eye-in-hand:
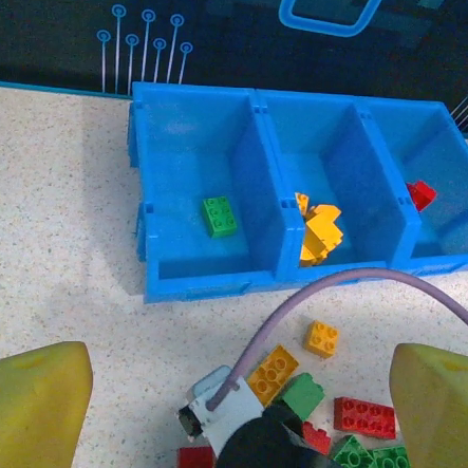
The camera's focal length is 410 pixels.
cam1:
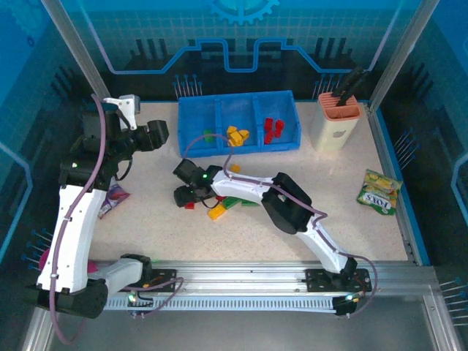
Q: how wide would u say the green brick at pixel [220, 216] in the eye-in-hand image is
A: 3.8 centimeters
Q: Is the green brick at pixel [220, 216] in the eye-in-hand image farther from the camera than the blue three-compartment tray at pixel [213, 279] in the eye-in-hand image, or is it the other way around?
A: the green brick
